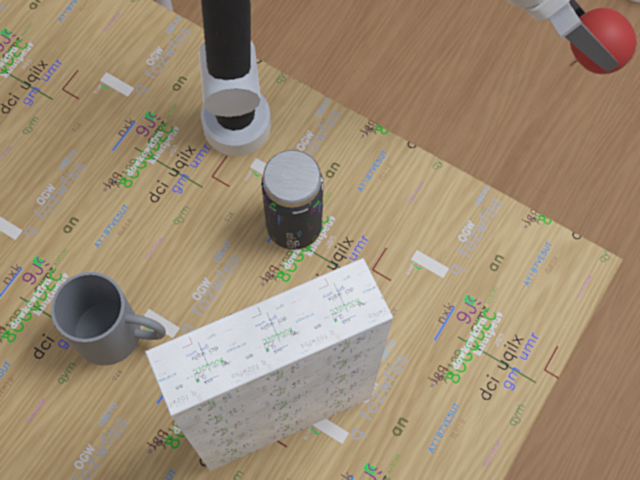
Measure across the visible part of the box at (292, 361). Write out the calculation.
Real size ~ 18.5 cm
Edge pixels: (170, 414), (392, 319)
Size in the image = sqrt((392 - 170)**2 + (414 - 319)**2) = 241 px
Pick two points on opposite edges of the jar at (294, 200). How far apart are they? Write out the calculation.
Real size ~ 6.0 cm
Edge pixels: (263, 200), (322, 200)
Size in the image = 322 - 263 = 59 px
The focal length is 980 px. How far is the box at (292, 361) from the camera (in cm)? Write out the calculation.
Distance = focal length * real size / size in the image = 980 * 18.5 / 241 = 75.2 cm
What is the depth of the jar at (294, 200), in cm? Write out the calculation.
Distance = focal length * real size / size in the image = 980 * 6.0 / 59 = 99.7 cm
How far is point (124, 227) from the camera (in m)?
1.114
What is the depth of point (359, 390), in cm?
97.5
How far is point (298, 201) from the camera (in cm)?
98.1
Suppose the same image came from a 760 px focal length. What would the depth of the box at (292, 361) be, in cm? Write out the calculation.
Distance = focal length * real size / size in the image = 760 * 18.5 / 241 = 58.3 cm
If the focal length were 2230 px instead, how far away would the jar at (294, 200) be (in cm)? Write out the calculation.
Distance = focal length * real size / size in the image = 2230 * 6.0 / 59 = 226.8 cm
